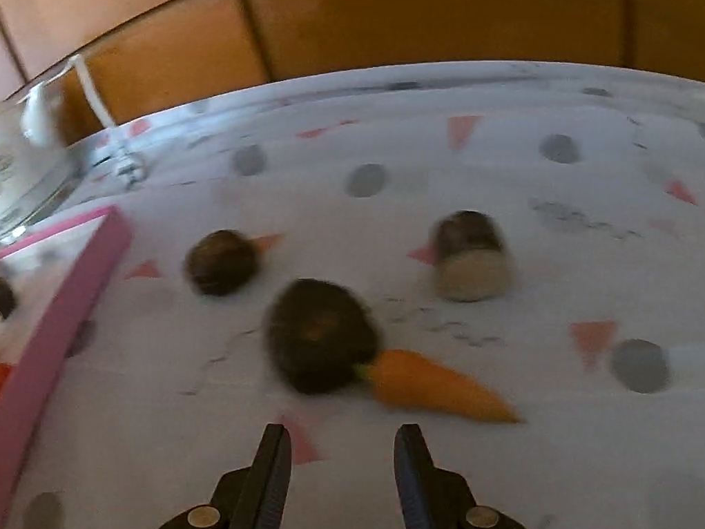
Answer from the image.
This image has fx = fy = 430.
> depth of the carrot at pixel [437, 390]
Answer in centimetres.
15.1
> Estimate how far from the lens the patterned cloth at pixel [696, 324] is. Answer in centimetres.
14.8
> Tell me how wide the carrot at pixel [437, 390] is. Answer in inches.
0.7
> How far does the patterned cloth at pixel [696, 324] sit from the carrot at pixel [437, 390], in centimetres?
13.4
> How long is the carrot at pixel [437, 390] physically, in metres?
0.053
